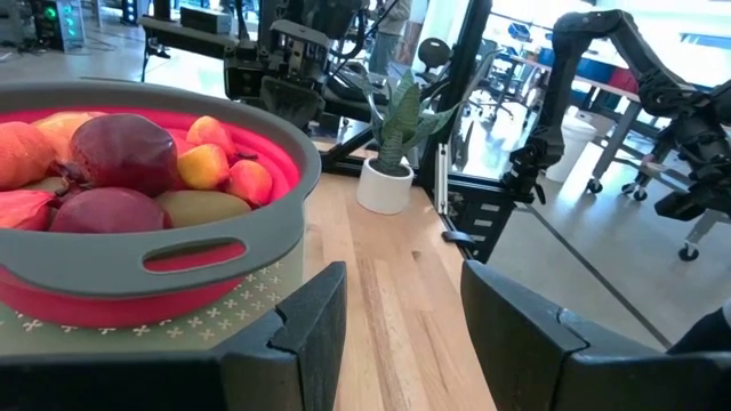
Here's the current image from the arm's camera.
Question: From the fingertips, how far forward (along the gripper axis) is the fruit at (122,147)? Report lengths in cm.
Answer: Approximately 8.4 centimeters.

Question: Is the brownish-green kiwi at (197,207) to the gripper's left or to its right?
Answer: Left.

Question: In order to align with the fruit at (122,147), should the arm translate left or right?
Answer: Left.

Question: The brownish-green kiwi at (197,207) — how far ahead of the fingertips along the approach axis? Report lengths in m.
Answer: Approximately 0.097 meters.

